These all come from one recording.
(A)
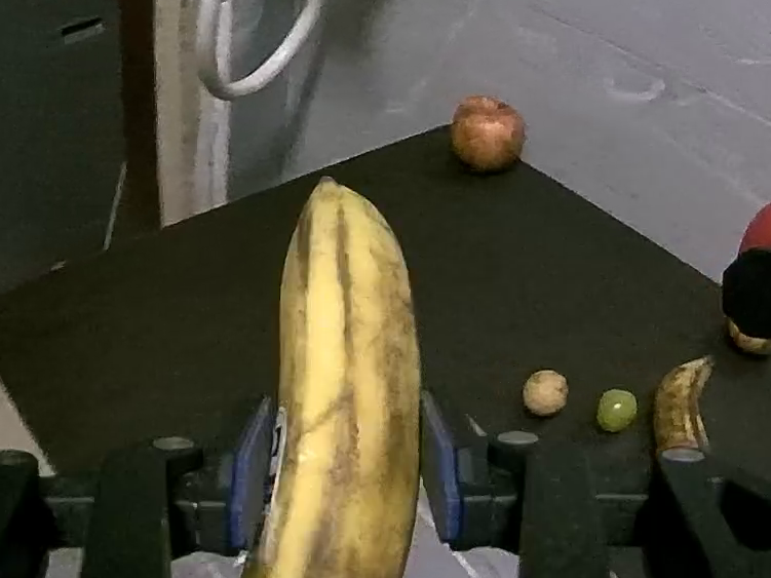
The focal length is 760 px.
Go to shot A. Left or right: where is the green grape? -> Right
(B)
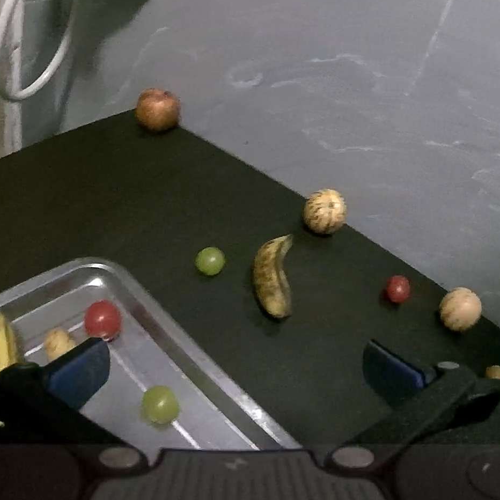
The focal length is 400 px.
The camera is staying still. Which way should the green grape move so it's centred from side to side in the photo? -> Right
